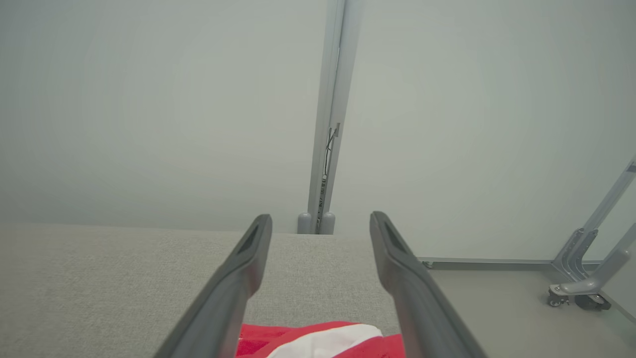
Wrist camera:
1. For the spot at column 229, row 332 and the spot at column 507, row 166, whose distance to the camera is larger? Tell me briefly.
The spot at column 507, row 166 is deeper.
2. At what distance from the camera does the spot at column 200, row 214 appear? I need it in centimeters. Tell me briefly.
About 67.3 cm.
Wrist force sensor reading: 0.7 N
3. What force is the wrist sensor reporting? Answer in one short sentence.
The wrist force sensor is reporting 0.7 N.
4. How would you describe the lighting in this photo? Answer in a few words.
Soft, even and slightly dim
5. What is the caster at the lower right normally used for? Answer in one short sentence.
It lets the stand it is attached to roll across the floor.
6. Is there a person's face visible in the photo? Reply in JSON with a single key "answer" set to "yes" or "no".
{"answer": "no"}
